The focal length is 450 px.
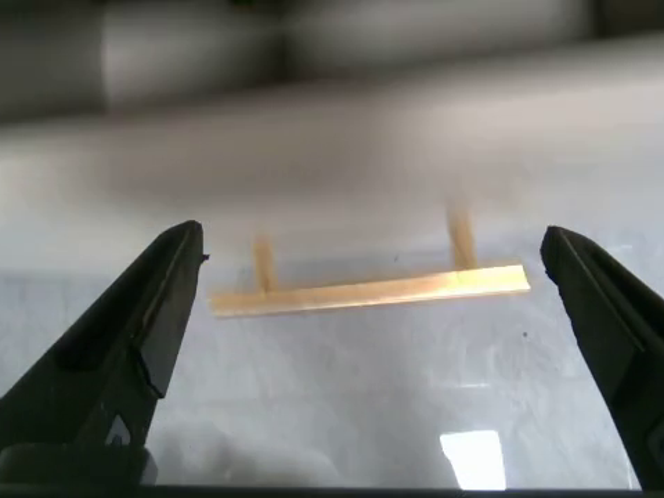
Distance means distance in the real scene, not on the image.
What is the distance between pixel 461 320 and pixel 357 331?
0.147 m

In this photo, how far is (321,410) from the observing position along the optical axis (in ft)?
2.084

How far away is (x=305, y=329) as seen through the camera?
64.5 cm

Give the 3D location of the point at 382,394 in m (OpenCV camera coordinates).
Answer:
(0.071, 0.203, 0.628)

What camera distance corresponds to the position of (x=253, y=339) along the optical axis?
0.636 meters

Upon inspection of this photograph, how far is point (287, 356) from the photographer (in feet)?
2.104

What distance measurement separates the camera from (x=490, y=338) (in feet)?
2.057

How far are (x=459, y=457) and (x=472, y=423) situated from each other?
0.153 ft

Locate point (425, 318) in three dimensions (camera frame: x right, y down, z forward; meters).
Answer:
(0.131, 0.098, 0.633)

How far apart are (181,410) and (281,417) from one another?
0.467 ft

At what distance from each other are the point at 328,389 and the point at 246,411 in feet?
0.392

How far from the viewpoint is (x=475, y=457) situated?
0.600 metres

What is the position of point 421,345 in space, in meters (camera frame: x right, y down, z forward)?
(0.125, 0.135, 0.633)

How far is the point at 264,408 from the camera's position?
0.642 m

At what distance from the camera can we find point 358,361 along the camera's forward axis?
2.089 ft

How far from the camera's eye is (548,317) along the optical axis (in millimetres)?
612

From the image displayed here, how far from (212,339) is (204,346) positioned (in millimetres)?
18

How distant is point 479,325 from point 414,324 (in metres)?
0.090
